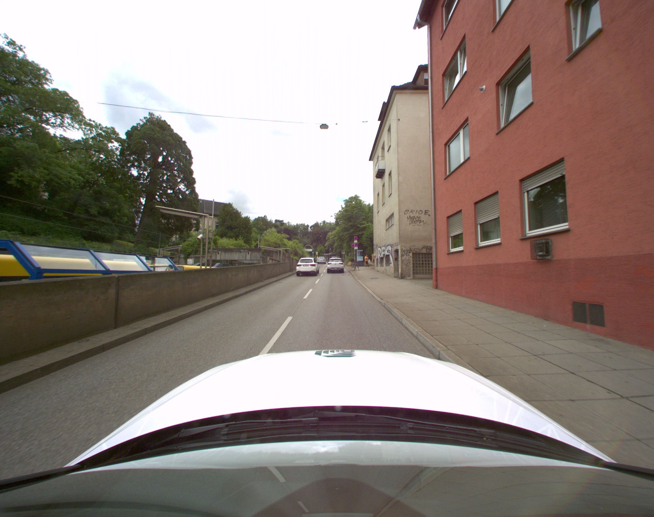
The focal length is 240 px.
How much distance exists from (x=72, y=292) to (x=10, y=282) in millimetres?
783

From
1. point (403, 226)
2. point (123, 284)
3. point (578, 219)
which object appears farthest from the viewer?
point (403, 226)

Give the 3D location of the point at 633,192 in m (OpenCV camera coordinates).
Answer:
(4.41, -0.92, 3.57)

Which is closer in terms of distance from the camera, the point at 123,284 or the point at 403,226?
the point at 123,284

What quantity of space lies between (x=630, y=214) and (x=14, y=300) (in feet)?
29.1

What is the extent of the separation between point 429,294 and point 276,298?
19.1ft

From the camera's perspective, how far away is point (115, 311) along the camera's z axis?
4.93 metres

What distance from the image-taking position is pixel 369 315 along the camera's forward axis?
6.65 m

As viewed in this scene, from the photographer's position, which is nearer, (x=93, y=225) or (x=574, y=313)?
(x=574, y=313)

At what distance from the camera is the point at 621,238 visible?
3716 mm

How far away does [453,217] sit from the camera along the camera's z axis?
29.7ft

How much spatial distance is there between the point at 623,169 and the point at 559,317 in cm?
265

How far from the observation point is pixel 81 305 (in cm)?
427

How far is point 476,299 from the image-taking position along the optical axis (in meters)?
7.35

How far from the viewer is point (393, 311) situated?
6.58 meters

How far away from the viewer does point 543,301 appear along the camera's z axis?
5087mm

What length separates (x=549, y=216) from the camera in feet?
18.2

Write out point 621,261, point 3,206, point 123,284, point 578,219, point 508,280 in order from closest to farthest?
point 621,261 < point 578,219 < point 123,284 < point 508,280 < point 3,206

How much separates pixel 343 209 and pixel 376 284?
34.8 meters

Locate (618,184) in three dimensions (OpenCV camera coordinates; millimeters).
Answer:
(4402, -1092, 3752)

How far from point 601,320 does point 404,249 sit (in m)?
11.9

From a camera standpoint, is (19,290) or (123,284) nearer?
(19,290)

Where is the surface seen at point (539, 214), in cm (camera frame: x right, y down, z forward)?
(484, -97, 570)
